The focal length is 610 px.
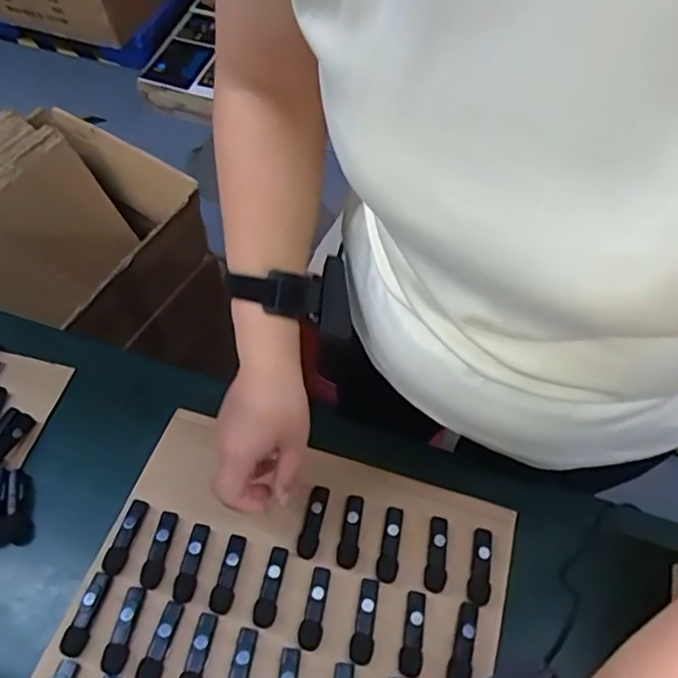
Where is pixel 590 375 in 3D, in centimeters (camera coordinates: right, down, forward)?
(14.9, 2.2, 36.0)

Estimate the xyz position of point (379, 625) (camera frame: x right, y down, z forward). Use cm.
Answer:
(3.3, 23.8, 50.3)

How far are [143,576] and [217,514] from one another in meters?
0.078

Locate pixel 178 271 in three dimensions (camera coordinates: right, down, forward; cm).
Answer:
(-24.9, -10.5, 94.0)

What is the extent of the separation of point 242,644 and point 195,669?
0.129ft

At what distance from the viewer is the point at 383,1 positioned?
244mm

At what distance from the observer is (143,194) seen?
3.464 ft

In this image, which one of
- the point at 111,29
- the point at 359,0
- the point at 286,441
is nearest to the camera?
the point at 359,0

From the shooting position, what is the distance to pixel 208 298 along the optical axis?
3.571 ft

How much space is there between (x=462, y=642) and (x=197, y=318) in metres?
0.739

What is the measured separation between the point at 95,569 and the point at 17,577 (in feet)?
0.237

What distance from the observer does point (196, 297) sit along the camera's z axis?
105.6 cm

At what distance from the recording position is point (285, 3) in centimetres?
38.9

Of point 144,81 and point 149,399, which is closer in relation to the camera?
point 149,399

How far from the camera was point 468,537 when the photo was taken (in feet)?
1.802

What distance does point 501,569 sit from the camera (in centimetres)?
53.5

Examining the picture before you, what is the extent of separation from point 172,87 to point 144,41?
20.3cm

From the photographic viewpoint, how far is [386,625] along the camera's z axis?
50.3 cm

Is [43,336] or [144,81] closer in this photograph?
[43,336]

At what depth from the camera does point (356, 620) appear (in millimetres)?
503

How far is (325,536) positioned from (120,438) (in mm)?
227

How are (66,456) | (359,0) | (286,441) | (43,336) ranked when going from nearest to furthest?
(359,0) < (286,441) < (66,456) < (43,336)

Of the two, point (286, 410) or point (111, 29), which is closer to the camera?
point (286, 410)
